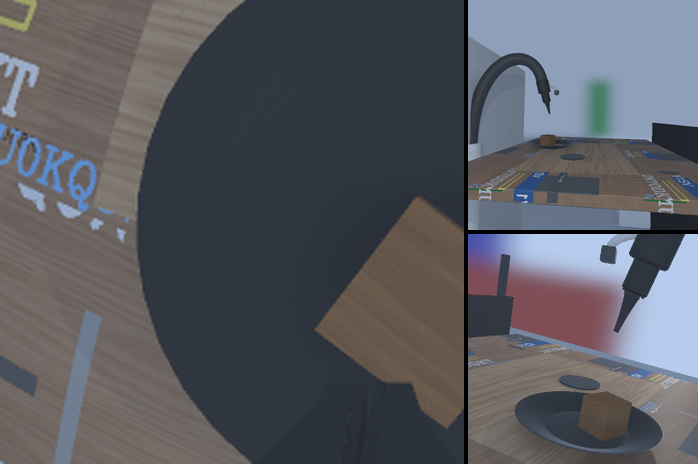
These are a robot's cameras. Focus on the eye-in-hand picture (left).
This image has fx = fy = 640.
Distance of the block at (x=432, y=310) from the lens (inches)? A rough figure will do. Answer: About 8 in.
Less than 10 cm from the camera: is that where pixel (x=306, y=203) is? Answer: Nope.
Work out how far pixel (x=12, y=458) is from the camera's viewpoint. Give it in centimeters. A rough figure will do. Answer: About 34 cm.
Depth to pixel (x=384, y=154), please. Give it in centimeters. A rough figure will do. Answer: About 26 cm.
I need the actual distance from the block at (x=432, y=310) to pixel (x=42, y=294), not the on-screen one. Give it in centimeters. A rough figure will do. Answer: About 20 cm.
